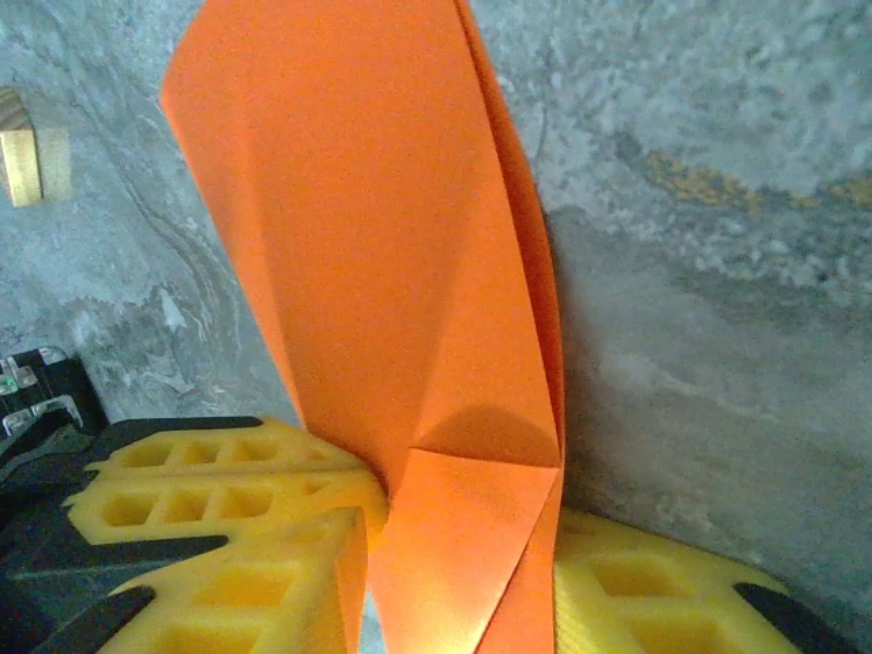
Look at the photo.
Input: What left/right and up/down correction puts the small tan wooden block near column 19, row 164 dead ahead of the jaws? Round it.
Output: The offset is 0.22 m to the left and 0.03 m up.
Input: fingertips to the small tan wooden block near column 19, row 164, forward component along the gripper's axis only? Round it.
Output: Still 0.22 m.
